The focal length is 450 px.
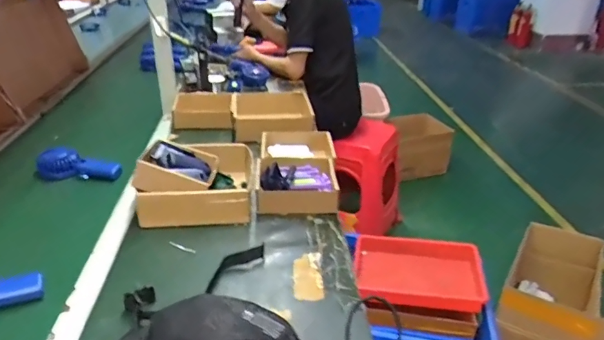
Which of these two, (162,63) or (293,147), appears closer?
(293,147)

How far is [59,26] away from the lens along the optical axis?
1.474m

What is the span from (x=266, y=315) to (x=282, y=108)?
2.695 ft

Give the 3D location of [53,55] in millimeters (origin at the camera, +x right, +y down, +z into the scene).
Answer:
(-812, -375, 1459)

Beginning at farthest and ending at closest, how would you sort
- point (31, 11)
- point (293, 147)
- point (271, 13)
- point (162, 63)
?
point (271, 13)
point (31, 11)
point (162, 63)
point (293, 147)

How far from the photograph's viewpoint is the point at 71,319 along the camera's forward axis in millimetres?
619

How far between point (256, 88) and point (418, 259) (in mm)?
788

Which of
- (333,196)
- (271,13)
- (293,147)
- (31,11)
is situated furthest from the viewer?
(271,13)

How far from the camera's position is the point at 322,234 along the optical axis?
0.814 meters

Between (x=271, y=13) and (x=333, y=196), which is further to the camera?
(x=271, y=13)

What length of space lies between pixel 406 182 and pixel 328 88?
1.414 metres

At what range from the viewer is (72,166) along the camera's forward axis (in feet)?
3.314

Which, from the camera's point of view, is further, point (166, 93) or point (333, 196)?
point (166, 93)

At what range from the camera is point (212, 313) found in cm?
55.0

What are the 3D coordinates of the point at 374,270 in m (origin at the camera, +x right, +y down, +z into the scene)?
(0.228, 0.316, 1.404)

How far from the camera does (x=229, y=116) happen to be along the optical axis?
118.9 cm

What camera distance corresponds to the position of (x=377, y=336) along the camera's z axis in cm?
120.3

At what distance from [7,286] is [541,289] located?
1.562 meters

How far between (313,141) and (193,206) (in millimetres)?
366

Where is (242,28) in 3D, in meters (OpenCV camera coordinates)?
(-0.256, -0.615, 1.938)

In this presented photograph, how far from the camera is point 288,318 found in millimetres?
655

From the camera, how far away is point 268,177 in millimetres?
868

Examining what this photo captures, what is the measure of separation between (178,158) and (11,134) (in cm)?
51.9
